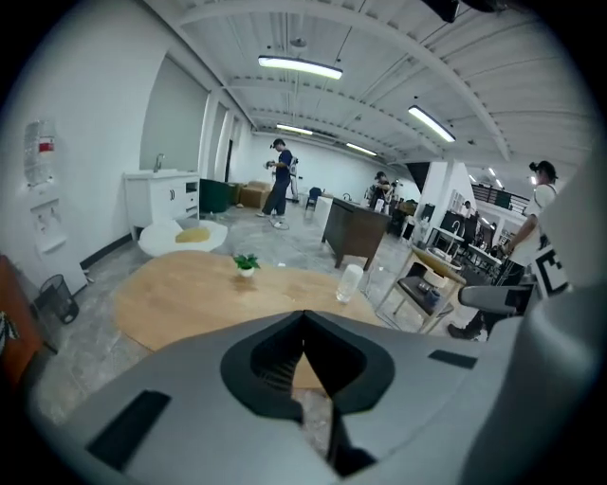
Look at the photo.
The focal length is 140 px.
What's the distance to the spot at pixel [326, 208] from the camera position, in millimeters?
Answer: 3074
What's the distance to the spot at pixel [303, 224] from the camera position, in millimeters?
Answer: 3117
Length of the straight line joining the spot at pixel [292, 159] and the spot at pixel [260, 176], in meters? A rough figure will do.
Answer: 2.80
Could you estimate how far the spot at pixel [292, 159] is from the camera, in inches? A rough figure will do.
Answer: 103
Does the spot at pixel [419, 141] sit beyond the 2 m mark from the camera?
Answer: yes
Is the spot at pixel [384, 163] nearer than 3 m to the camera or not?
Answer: no
